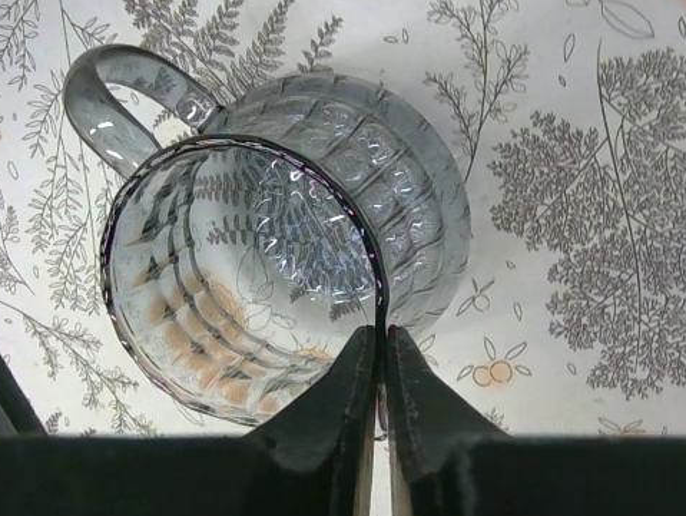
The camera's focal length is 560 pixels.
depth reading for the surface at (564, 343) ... 8.6 inches
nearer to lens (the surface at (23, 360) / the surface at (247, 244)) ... The surface at (247, 244)
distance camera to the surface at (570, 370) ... 8.7 inches
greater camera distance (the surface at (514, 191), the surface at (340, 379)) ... The surface at (514, 191)
